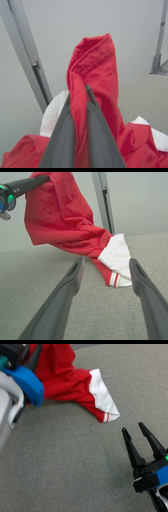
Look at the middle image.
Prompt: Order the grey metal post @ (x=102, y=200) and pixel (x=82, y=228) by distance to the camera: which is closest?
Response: Pixel (x=82, y=228) sits closer.

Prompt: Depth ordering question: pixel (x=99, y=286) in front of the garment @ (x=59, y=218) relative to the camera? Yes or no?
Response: yes

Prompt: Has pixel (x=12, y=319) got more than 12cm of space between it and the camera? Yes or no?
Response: yes

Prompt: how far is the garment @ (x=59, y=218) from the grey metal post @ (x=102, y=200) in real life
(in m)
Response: roughly 0.408m

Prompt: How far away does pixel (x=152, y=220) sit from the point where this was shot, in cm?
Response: Its depth is about 54.4cm.

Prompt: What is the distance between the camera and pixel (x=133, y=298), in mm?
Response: About 177mm.

